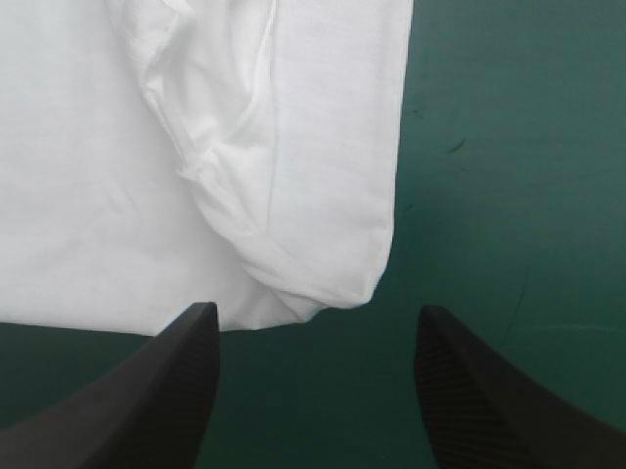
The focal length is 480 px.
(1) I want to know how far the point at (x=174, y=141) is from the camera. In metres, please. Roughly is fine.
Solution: 0.19
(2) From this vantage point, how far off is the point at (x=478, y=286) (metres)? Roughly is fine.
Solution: 0.20
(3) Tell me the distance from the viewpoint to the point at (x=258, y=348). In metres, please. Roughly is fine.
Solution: 0.22
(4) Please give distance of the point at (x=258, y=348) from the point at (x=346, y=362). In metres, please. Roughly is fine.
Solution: 0.04
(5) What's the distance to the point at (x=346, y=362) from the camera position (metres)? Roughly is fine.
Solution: 0.21
